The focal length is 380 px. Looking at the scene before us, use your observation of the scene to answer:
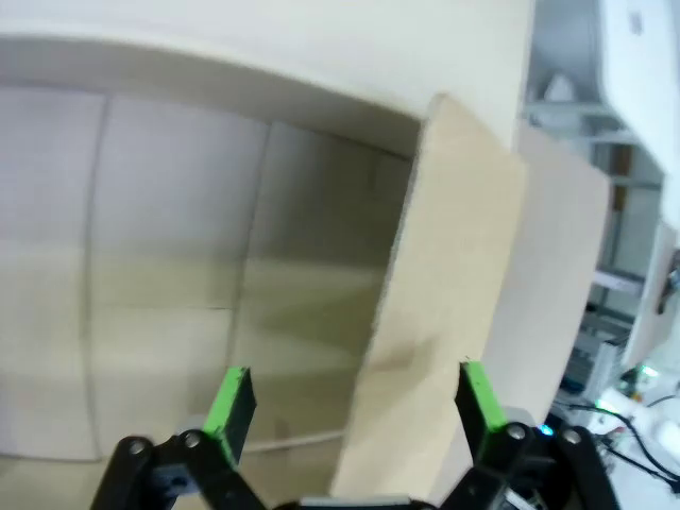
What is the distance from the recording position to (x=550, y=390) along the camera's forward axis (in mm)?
542

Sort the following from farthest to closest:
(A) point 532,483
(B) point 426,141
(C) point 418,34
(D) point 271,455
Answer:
(D) point 271,455
(C) point 418,34
(B) point 426,141
(A) point 532,483

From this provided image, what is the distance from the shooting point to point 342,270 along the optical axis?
0.279 metres

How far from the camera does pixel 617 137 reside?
1157mm

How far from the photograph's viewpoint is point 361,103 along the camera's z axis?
0.160 meters

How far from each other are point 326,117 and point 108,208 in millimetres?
135

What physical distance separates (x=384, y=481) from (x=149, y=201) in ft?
0.656

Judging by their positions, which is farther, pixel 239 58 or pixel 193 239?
pixel 193 239

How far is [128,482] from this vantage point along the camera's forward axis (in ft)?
0.239

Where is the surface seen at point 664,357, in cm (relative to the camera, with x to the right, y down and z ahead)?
(179.6, 51.2, 154.8)

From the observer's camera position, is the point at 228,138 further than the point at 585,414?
No

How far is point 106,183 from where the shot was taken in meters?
0.188

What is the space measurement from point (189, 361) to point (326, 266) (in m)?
0.116

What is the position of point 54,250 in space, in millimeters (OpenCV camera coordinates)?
(-167, -9, 179)

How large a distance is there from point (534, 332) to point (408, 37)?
41.9cm

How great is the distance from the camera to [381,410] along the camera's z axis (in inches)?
5.68

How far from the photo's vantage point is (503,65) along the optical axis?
0.185 metres

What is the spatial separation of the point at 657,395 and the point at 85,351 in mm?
2334

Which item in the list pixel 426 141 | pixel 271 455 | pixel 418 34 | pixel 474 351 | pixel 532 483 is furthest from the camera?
pixel 271 455

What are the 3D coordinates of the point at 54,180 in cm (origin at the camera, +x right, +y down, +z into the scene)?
(-16.3, -4.9, 17.1)

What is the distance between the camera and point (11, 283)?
167mm

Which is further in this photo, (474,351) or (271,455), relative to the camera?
(271,455)

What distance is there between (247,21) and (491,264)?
15.9cm
